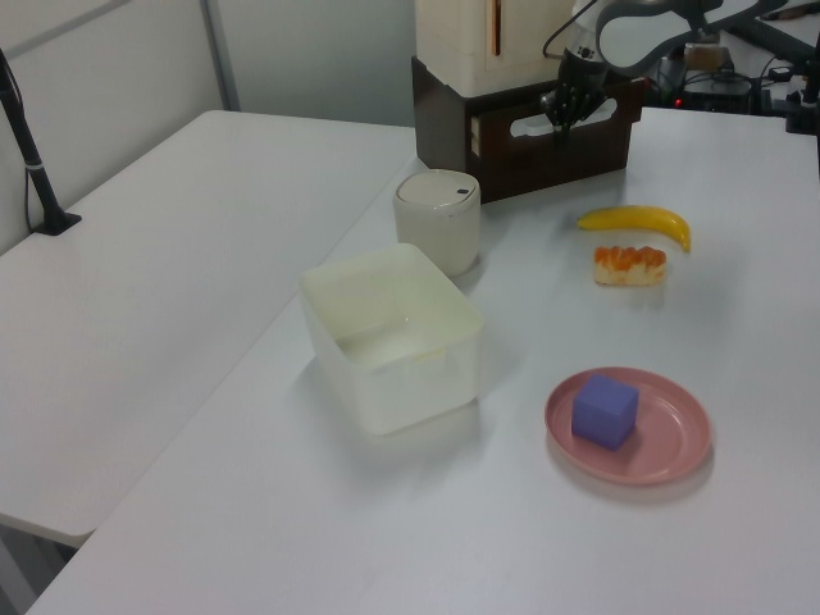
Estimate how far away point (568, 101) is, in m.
1.285
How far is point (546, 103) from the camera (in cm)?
126.7
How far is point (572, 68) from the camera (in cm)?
122.2
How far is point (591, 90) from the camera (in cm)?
127.5
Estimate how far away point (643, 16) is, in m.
1.010
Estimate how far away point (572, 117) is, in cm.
132.0
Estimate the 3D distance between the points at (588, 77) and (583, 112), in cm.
10.4
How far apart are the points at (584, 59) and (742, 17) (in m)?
0.295
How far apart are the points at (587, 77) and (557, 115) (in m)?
0.094
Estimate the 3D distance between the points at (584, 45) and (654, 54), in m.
0.168
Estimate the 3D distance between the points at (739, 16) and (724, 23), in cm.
2.0
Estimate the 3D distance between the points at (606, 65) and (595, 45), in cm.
5.7
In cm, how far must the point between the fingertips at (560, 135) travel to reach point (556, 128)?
2.1
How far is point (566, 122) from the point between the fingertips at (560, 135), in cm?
4.1
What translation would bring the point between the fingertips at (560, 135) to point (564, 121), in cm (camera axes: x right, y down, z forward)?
-0.2, -1.4, -4.4
